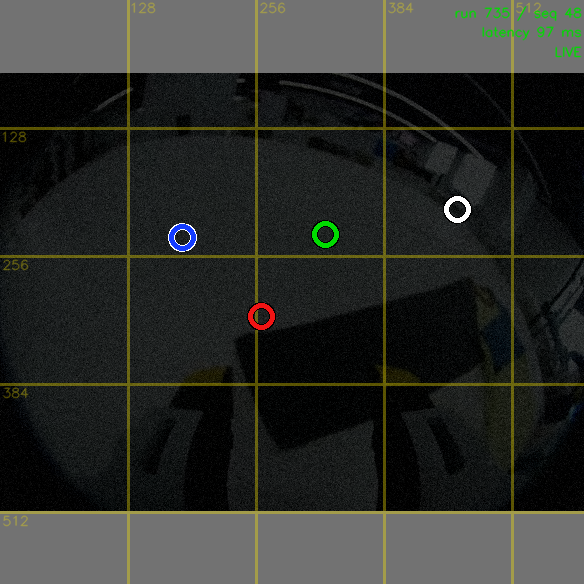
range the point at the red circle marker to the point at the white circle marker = 296.5cm
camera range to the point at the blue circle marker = 18.7cm
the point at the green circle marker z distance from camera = 25.2cm
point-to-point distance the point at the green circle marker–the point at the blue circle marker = 18.1cm
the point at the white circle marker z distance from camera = 183.2cm
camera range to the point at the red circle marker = 15.2cm
